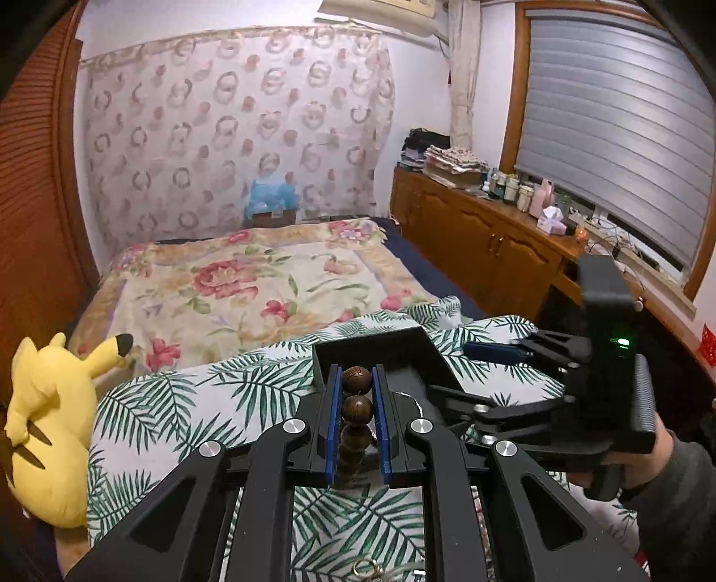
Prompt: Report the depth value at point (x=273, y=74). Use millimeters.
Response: 1291 mm

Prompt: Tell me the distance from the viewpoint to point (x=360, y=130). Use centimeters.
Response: 173.5 cm

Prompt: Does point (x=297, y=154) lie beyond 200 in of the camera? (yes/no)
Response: no

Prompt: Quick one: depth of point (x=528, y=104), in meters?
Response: 1.212 m

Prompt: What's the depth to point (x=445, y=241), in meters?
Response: 1.722 m

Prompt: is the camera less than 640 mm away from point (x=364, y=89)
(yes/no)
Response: no

